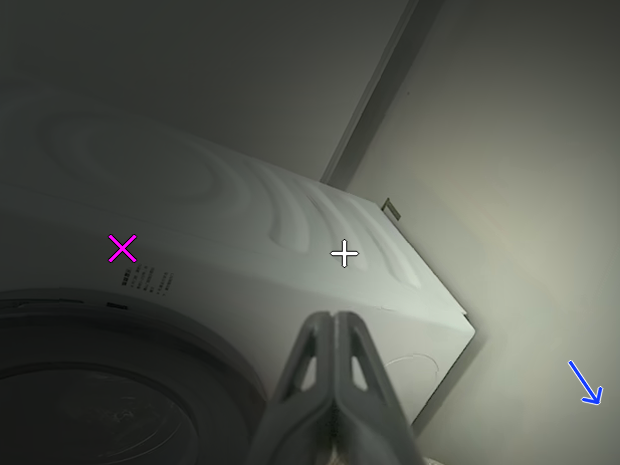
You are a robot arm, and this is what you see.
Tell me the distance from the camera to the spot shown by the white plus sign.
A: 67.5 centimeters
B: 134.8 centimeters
A: 67.5 centimeters
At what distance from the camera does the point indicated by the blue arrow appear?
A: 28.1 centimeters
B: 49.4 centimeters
B: 49.4 centimeters
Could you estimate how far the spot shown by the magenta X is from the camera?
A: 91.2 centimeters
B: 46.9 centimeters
B: 46.9 centimeters
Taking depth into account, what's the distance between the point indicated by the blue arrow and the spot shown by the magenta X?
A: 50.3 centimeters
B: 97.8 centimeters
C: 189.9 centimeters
A: 50.3 centimeters
